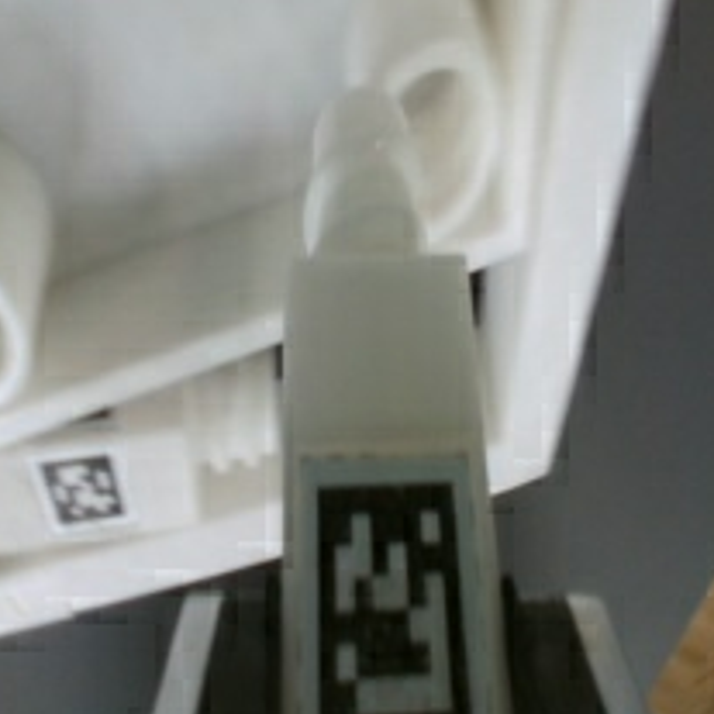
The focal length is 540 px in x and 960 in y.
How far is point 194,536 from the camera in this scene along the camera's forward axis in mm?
183

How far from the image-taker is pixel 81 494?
166mm

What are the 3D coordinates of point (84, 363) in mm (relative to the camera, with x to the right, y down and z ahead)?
(-74, 1, 148)

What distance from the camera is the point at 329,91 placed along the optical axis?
14.5 centimetres

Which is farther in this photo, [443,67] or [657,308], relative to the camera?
[657,308]

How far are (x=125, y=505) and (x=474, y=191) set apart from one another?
0.118 meters

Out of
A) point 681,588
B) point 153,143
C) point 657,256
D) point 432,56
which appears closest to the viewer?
point 432,56

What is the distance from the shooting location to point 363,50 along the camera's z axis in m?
0.134

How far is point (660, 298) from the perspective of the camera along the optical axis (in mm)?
207

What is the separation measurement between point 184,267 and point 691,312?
189mm

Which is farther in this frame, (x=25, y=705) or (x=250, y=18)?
(x=25, y=705)

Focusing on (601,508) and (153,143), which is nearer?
(153,143)

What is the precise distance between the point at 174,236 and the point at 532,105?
0.330ft

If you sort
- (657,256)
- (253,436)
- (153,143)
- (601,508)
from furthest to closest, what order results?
1. (601,508)
2. (657,256)
3. (253,436)
4. (153,143)

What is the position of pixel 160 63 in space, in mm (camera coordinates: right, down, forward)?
(-49, -41, 135)

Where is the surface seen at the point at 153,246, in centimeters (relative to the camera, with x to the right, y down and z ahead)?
(-6.0, -1.8, 15.9)

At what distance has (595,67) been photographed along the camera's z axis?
0.394 ft

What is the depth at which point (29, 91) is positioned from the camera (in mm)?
134

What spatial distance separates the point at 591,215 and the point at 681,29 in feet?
0.155

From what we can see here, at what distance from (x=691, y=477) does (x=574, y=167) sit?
0.626 feet

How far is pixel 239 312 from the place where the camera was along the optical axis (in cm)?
14.7

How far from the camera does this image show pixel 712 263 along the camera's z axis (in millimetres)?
203

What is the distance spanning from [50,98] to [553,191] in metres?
0.126
